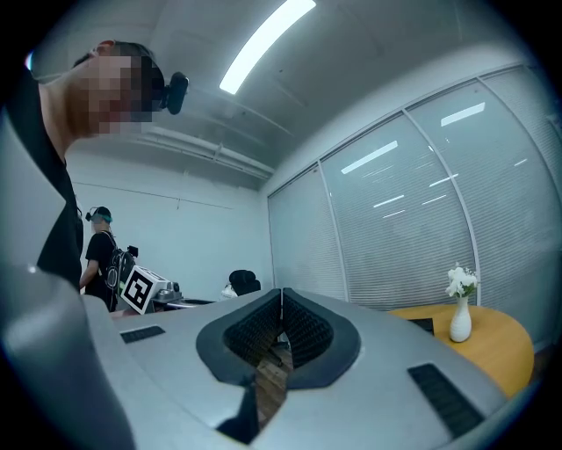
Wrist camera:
Q: What's the camera depth reading for the surface at [202, 236]?
A: 1.62 metres
Q: Looking at this photo, what's the depth of the surface at [234, 268]?
A: 1.76 metres
Q: How far does the camera sit from the surface at [283, 195]?
A: 1.94 metres
Q: Camera-to-surface at [160, 253] range?
A: 1.24 metres
Q: Estimate how far from the lens the surface at [255, 342] is.
A: 0.07 metres
Q: Which one is closer up, the surface at [246, 125] or the surface at [196, 236]?
A: the surface at [196, 236]
